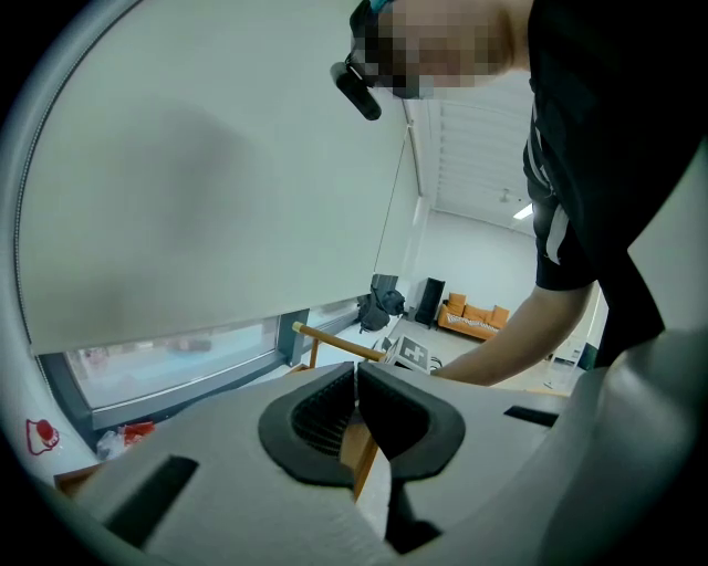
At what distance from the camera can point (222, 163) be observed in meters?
0.286

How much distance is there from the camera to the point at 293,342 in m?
0.801

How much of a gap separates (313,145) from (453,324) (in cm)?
374.9

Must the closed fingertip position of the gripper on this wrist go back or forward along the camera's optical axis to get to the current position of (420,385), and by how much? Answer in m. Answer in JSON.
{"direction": "back", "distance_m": 0.038}

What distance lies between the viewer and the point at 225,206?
0.331m

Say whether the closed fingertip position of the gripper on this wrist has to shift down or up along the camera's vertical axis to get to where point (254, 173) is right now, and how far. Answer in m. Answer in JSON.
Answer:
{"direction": "up", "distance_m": 0.345}

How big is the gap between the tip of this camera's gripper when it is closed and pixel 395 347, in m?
0.173

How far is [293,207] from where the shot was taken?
530 millimetres

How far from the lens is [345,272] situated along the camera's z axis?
1.005 m

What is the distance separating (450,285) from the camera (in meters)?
3.512

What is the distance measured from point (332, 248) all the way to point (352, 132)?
611 mm

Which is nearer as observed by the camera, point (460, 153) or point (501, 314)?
point (460, 153)

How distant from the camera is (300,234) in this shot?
23.46 inches

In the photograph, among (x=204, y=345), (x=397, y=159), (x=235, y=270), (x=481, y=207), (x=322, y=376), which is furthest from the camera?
(x=481, y=207)

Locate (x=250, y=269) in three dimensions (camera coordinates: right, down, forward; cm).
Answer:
(-30.2, -3.2, 44.5)

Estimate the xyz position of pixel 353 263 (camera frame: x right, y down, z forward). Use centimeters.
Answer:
(-0.2, -10.6, 107.2)

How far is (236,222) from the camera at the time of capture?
37.1cm

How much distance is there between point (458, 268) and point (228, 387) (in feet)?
13.786

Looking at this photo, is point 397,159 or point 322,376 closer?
point 322,376

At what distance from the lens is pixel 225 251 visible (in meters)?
0.363

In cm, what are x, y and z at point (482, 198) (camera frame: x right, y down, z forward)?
(281.6, -178.4, 289.8)

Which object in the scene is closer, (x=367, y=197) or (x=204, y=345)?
(x=204, y=345)

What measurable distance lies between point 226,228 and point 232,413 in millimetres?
447

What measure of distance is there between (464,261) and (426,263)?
892 mm

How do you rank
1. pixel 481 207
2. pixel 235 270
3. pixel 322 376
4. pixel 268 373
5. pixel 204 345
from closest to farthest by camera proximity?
pixel 322 376 < pixel 235 270 < pixel 204 345 < pixel 268 373 < pixel 481 207

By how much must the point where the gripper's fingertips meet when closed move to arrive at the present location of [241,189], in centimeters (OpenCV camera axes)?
(-29.8, -28.8, 24.4)

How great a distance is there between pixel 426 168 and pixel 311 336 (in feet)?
10.210
